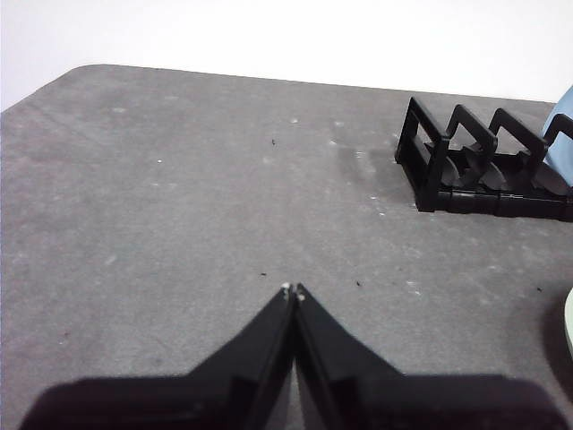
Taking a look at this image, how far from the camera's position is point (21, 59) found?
0.723 metres

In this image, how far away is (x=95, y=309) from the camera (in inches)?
10.67

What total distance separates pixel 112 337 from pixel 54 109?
0.416 meters

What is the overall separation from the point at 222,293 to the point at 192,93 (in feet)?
1.466

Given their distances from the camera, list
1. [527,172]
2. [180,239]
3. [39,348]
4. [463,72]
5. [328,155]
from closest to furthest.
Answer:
1. [39,348]
2. [180,239]
3. [527,172]
4. [328,155]
5. [463,72]

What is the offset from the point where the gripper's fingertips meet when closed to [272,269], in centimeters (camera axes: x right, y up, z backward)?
(-1.6, -1.5, -18.7)

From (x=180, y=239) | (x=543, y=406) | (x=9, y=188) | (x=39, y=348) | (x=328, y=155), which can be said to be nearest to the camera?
(x=543, y=406)

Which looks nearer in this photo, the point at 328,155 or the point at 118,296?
the point at 118,296

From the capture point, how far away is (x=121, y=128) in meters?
0.513

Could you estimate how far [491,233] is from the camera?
0.386 meters

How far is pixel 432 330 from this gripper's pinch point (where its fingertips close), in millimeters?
186

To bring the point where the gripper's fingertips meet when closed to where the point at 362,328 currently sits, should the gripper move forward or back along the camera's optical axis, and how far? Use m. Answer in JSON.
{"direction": "forward", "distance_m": 0.145}

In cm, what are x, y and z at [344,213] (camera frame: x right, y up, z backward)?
(5.0, 0.2, -39.5)

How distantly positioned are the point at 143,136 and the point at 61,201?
0.156 metres

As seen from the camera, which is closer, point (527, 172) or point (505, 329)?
point (505, 329)

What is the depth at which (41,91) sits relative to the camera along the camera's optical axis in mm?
597

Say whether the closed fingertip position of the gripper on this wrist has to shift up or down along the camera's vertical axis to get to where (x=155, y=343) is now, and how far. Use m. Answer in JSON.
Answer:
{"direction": "down", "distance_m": 0.052}

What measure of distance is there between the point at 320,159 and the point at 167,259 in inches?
9.56

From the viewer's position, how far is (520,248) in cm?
37.0

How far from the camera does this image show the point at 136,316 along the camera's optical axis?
0.269m

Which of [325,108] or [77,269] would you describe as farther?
[325,108]

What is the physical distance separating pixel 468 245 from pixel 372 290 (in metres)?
0.119

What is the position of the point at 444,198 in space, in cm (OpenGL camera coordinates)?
(15.2, 1.7, -40.9)

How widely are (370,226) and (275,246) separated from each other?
0.318ft

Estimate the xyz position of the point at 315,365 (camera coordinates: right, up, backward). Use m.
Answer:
(0.005, -0.031, -0.085)

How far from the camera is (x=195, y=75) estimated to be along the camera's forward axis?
72.8cm

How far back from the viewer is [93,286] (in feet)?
0.944
